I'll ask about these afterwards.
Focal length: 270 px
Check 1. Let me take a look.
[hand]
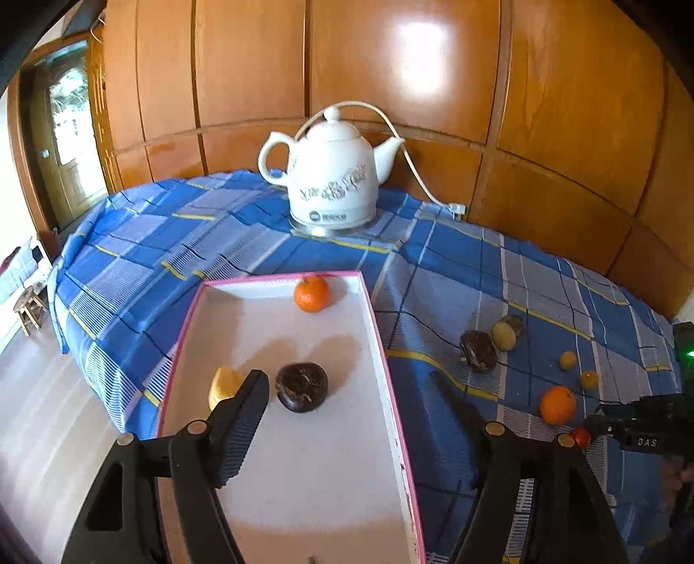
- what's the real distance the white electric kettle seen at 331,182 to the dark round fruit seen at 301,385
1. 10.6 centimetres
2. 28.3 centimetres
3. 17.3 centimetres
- 2. 28.3 centimetres
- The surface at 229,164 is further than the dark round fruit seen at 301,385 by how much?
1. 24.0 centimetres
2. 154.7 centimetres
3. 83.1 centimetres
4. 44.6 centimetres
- 4. 44.6 centimetres
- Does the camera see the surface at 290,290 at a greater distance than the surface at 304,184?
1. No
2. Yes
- 1. No
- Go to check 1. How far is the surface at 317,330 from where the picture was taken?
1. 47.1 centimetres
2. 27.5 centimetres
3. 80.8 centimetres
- 2. 27.5 centimetres
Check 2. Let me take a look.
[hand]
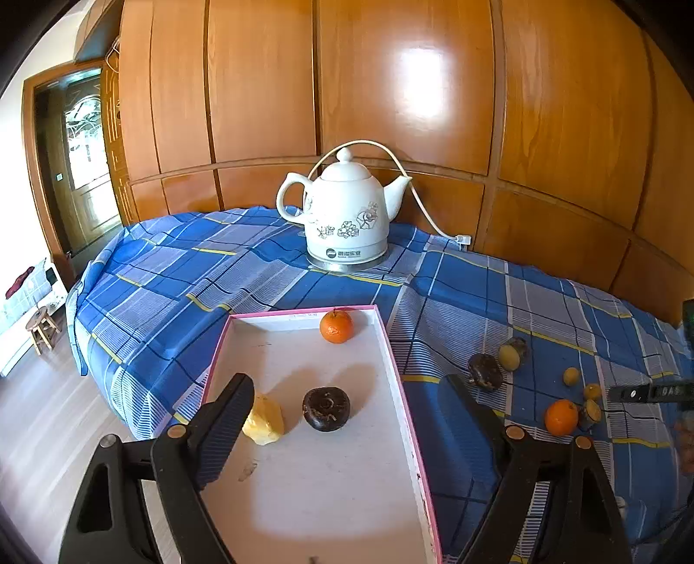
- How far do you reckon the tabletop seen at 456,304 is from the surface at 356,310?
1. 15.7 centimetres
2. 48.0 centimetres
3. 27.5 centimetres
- 1. 15.7 centimetres
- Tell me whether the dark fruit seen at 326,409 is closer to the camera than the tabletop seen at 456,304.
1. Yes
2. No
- 1. Yes
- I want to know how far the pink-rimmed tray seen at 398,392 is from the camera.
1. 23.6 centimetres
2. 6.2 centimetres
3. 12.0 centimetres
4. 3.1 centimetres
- 1. 23.6 centimetres
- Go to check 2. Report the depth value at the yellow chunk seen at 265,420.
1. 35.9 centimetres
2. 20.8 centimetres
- 2. 20.8 centimetres
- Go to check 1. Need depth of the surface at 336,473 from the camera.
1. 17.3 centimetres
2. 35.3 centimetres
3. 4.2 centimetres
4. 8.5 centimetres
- 1. 17.3 centimetres
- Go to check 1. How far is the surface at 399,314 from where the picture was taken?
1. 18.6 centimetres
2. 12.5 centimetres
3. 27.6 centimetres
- 3. 27.6 centimetres
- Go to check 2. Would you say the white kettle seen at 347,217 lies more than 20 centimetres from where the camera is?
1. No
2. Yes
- 2. Yes
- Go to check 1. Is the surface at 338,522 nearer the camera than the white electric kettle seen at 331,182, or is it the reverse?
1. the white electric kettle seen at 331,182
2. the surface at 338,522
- 2. the surface at 338,522
